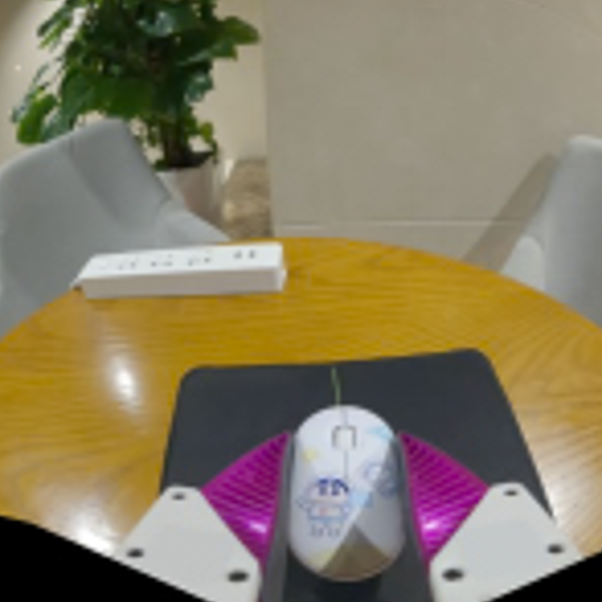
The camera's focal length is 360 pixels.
Note to self: check how much farther the point at (141, 202) is from the camera than the point at (317, 579). -> 71.8 centimetres.
Between the point at (178, 415) and the point at (276, 124), which is at greater depth? -> The point at (276, 124).
What's the range from the camera to the point at (198, 350)? -> 29.8 centimetres.
